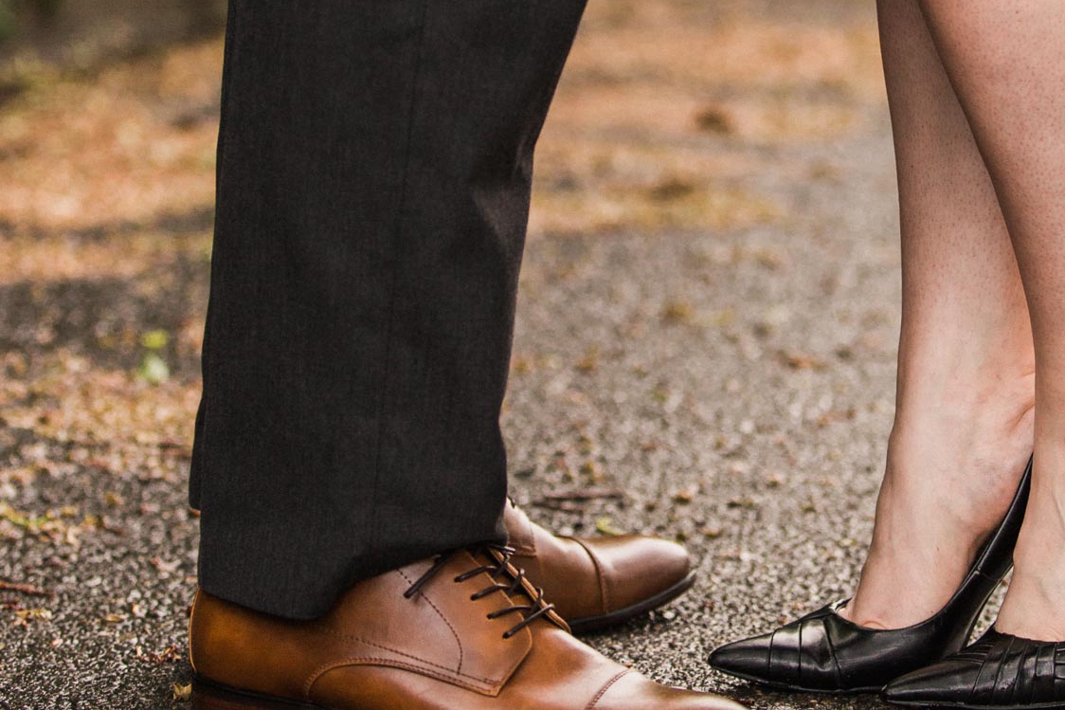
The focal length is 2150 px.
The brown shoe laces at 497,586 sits 41.8 inches from the camera.
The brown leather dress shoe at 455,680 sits 41.2 inches from the camera.
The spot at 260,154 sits 39.7 inches from the camera.
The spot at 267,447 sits 40.7 inches from the camera.
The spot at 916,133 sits 45.9 inches from the camera.
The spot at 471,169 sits 39.5 inches from the camera.
